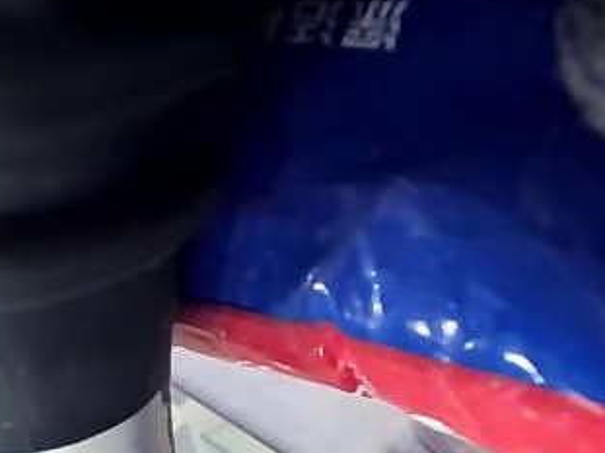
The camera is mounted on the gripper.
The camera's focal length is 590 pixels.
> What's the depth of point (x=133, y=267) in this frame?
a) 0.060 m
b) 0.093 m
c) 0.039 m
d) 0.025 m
a)
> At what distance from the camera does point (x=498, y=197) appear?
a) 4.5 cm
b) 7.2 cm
b)
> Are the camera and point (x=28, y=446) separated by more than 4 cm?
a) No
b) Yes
b)
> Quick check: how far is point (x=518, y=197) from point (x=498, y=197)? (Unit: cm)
0.2 cm
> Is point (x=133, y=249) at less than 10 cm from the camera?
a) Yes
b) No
a)
